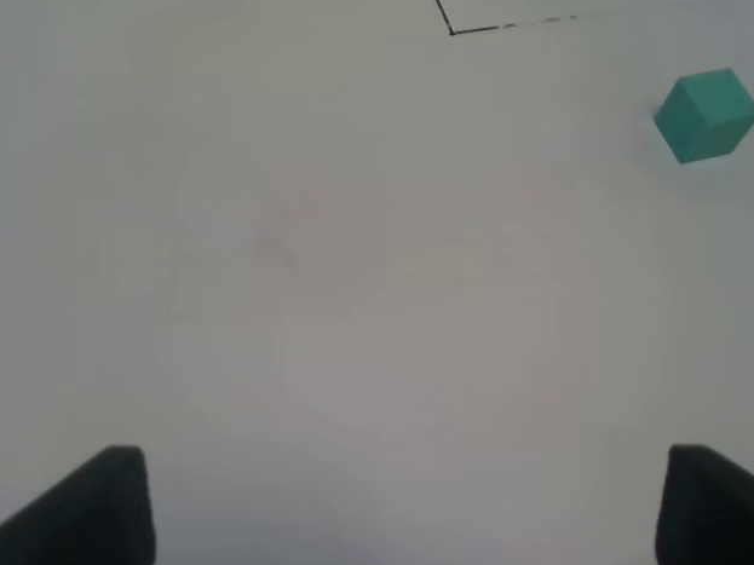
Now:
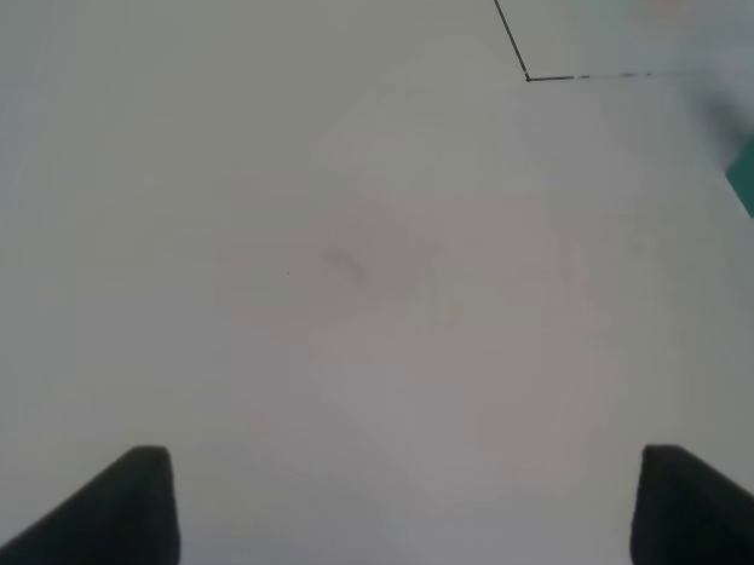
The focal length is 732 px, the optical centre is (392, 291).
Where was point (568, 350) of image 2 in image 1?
[509, 320]
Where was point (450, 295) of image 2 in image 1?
[390, 276]
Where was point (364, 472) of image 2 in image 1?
[318, 468]
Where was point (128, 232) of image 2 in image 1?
[48, 242]
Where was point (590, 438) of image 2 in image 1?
[535, 408]
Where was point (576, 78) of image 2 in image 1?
[501, 27]
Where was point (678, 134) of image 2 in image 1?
[605, 81]
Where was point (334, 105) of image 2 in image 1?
[252, 79]
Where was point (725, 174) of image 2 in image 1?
[653, 120]
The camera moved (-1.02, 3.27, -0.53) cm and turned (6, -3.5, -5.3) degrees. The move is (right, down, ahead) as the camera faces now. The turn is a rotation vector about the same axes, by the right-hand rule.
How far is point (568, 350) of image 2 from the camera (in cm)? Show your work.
Same point in image 1: (509, 320)
Lens distortion: small
With the camera's turn undone = (509, 320) rotated by (-6, 3.5, 5.3) degrees = (550, 411)
Disparity in y = 411 − 350 = 61 px
Pixels from centre = 411 − 291 = 120 px
Depth = (focal length × move down − pixels from centre × move ahead) / disparity = (732 × 3.27 − 120 × (-0.53)) / 61 = (2393.64 − (-63.6)) / 61 = 2457.24 / 61 = 40.3 cm
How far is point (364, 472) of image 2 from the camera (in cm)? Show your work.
Same point in image 1: (318, 468)
Lens distortion: small
With the camera's turn undone = (318, 468) rotated by (-6, 3.5, 5.3) degrees = (341, 545)
Disparity in y = 545 − 472 = 73 px
Pixels from centre = 545 − 291 = 254 px
Depth = (focal length × move down − pixels from centre × move ahead) / disparity = (732 × 3.27 − 254 × (-0.53)) / 73 = (2393.64 − (-134.62)) / 73 = 2528.26 / 73 = 34.6 cm
